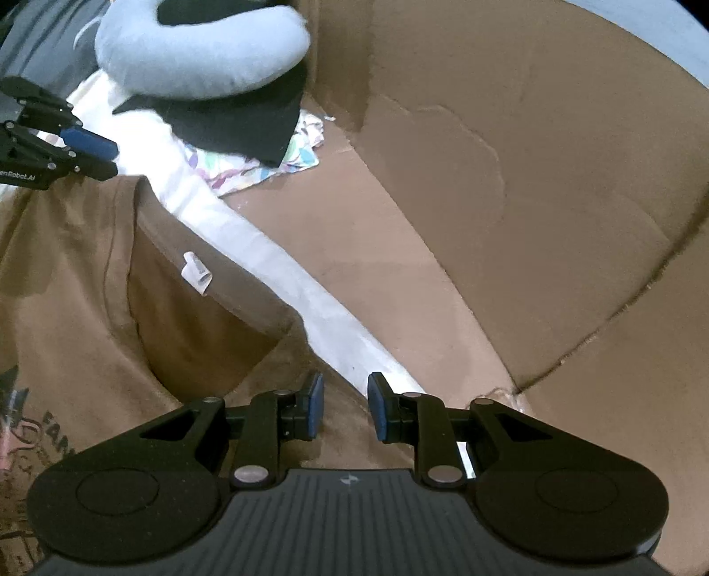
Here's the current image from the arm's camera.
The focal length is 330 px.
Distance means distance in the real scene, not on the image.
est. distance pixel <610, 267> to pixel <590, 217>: 29 mm
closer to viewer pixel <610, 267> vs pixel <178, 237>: pixel <610, 267>
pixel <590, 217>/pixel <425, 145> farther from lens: pixel <425, 145>
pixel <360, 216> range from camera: 302 mm
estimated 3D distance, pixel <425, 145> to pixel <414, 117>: 28 mm
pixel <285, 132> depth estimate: 313 mm
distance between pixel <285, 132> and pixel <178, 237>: 183 mm
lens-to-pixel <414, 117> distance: 252 mm
